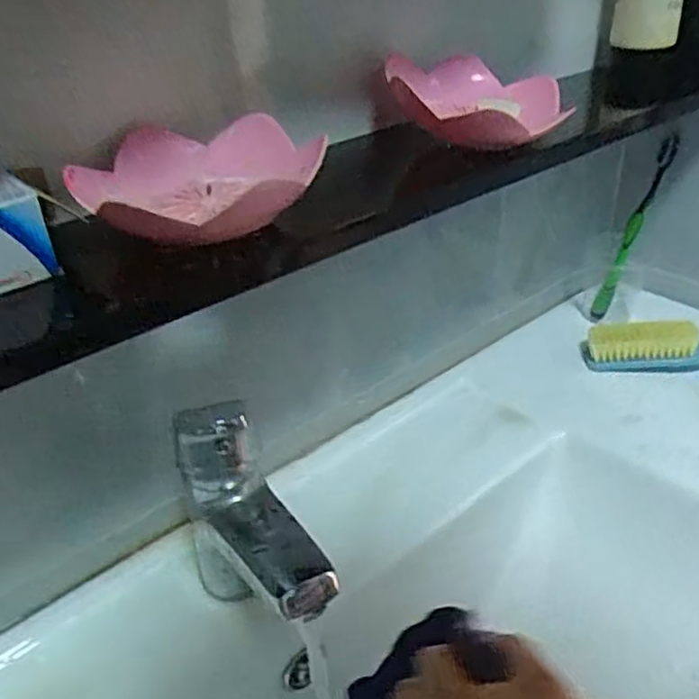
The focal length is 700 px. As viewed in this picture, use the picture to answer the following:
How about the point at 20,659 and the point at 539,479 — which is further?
the point at 539,479

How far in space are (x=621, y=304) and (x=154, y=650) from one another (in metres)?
0.52

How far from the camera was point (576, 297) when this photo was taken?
723 millimetres

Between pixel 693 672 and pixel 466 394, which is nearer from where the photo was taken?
pixel 693 672

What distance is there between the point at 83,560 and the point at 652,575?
1.271 ft

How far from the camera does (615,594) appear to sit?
0.49 meters

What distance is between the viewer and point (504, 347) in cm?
66.0

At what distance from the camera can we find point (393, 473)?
532mm

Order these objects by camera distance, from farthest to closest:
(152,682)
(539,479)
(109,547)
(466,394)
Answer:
(466,394) → (539,479) → (109,547) → (152,682)

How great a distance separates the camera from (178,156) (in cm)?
34.1

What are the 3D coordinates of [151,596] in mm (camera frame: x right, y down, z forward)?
(-126, 157, 442)

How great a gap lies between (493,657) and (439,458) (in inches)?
8.85

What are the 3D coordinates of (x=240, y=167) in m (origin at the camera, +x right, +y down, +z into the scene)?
(-0.054, -0.091, 0.349)

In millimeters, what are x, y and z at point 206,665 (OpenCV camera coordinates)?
(-86, 191, 421)

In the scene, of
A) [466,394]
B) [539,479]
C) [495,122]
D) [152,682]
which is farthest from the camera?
[466,394]

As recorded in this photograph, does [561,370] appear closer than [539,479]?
No

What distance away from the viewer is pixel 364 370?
560 millimetres

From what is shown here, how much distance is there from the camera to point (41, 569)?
43.2 cm

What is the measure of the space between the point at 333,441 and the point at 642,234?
1.180 feet

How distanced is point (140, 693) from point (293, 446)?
0.19 m

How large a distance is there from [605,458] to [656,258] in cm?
23.1

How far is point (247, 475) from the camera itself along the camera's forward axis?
39.5cm

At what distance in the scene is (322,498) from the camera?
50.7 cm
